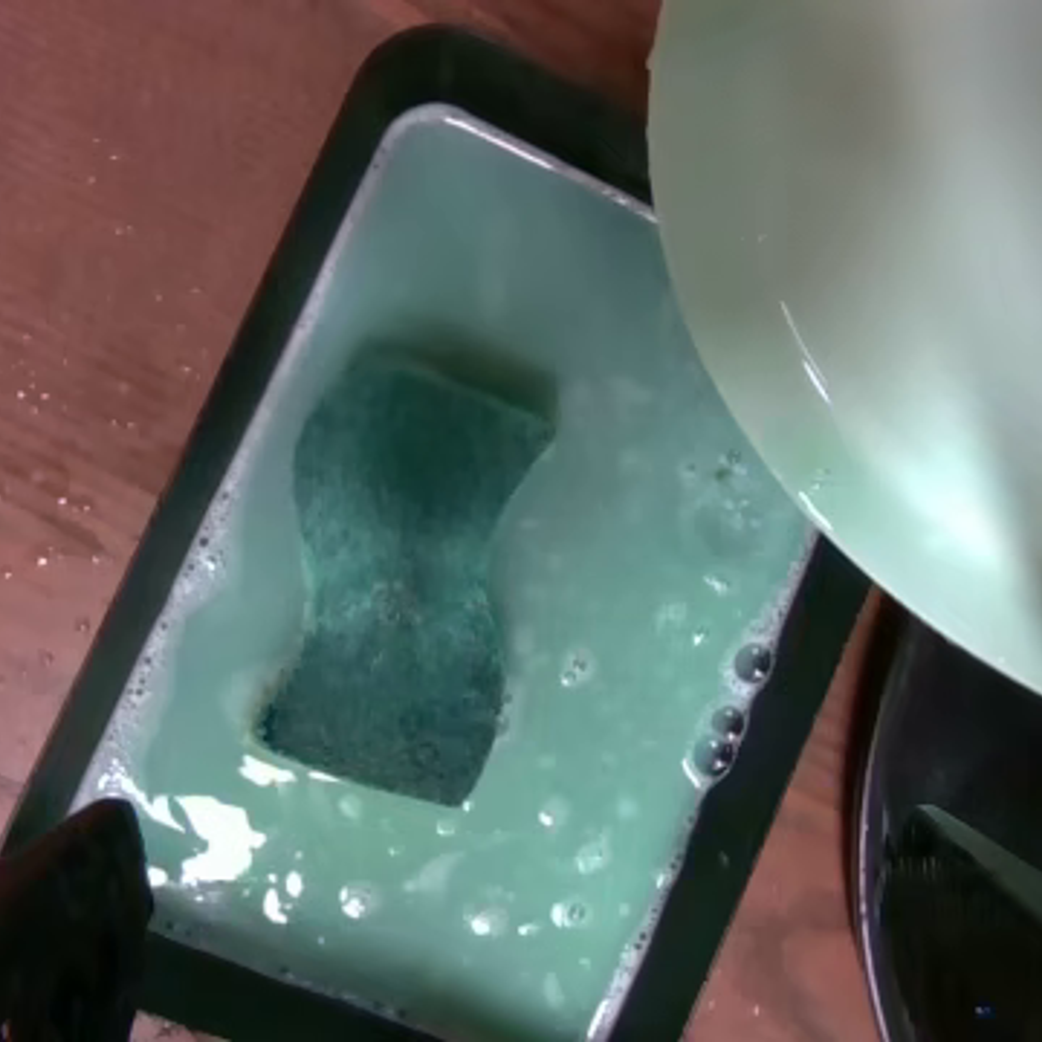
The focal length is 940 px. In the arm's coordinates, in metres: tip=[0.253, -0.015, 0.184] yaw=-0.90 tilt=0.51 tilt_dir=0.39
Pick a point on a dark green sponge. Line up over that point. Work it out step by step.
Dark green sponge: at (409, 580)
Where the gripper would land: (412, 655)
Gap right in the image ≈ -0.001 m
Gap up in the image ≈ 0.023 m
Image right, in the arm's axes = (cos(yaw), sin(yaw)) = (cos(-0.90), sin(-0.90)) = (0.622, -0.783)
Image up, in the arm's axes = (-sin(yaw), cos(yaw)) = (0.783, 0.622)
Move = gap right · image right + gap up · image up = -0.001 · (0.622, -0.783) + 0.023 · (0.783, 0.622) = (0.017, 0.015) m
Target = tip + move = (0.253, -0.015) + (0.017, 0.015) = (0.270, 0.000) m
Distance to move = √(0.017² + 0.015²) = 0.023 m
Lined up before moving (within 0.02 m)? 0.023 ≥ 0.02, so no
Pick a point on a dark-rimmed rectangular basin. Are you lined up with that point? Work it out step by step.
Dark-rimmed rectangular basin: at (209, 551)
Where the gripper would land: (412, 655)
Gap right in the image ≈ -0.058 m
Gap up in the image ≈ 0.031 m
Image right, in the arm's axes = (cos(yaw), sin(yaw)) = (cos(-0.90), sin(-0.90)) = (0.622, -0.783)
Image up, in the arm's axes = (-sin(yaw), cos(yaw)) = (0.783, 0.622)
Move = gap right · image right + gap up · image up = -0.058 · (0.622, -0.783) + 0.031 · (0.783, 0.622) = (-0.012, 0.065) m
Target = tip + move = (0.253, -0.015) + (-0.012, 0.065) = (0.241, 0.050) m
Distance to move = √((-0.012)² + 0.065²) = 0.066 m
Lined up (within 0.02 m)? 0.066 ≥ 0.02, so no
